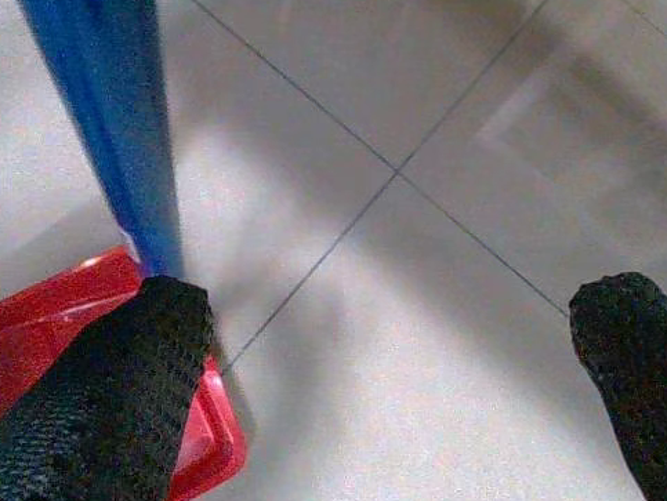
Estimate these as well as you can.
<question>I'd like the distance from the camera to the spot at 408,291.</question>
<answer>Roughly 64.9 cm.</answer>
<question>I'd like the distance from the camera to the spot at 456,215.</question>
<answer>Roughly 69.0 cm.</answer>
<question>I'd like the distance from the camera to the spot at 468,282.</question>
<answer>Roughly 66.6 cm.</answer>
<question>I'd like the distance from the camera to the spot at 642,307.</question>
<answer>Roughly 8.4 cm.</answer>
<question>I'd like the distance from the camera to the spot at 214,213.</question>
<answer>Roughly 63.3 cm.</answer>
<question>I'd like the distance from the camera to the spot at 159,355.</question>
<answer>Roughly 8.0 cm.</answer>
